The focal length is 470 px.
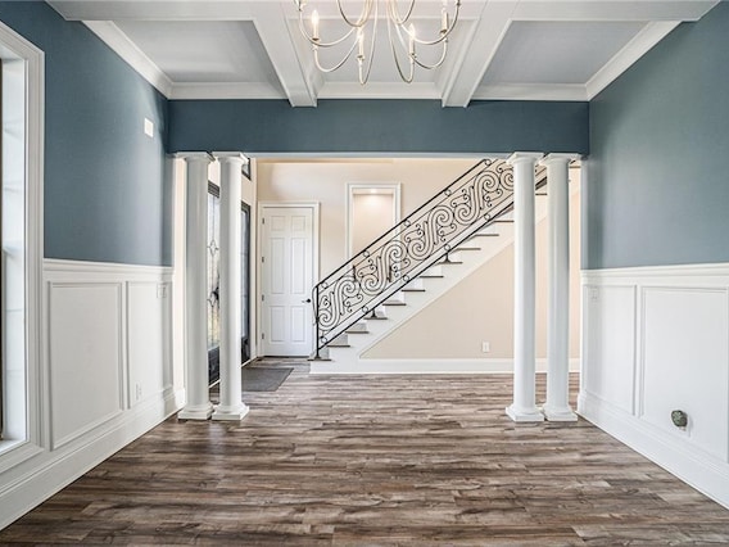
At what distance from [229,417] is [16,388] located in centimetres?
182

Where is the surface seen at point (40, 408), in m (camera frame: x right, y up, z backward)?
(-1.78, -0.74, -2.62)

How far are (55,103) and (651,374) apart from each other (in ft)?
13.6

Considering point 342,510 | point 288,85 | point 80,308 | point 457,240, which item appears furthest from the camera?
point 457,240

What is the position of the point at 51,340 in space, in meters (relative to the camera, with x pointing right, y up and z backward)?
(-1.78, -0.38, -2.72)

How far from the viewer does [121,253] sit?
347 centimetres

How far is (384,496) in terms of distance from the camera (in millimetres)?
2663

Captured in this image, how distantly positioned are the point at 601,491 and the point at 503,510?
0.67 m

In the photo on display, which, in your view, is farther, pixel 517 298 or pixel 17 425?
pixel 517 298

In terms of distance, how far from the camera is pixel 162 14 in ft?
9.11

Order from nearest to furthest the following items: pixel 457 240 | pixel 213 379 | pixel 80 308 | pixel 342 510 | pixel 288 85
1. pixel 342 510
2. pixel 80 308
3. pixel 288 85
4. pixel 213 379
5. pixel 457 240

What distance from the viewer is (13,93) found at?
2.49 meters

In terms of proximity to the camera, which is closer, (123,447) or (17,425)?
(17,425)

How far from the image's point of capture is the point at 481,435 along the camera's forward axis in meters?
3.63

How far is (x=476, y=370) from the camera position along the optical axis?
5.95 metres

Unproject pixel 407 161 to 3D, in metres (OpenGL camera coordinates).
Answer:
(0.69, 1.78, -7.36)

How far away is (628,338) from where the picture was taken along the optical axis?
11.3 feet

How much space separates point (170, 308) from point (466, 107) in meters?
3.17

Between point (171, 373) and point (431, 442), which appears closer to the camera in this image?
point (431, 442)

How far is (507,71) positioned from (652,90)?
106 centimetres

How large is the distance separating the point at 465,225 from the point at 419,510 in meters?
4.87

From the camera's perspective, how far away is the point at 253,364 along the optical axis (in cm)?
668

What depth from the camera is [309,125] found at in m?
4.11
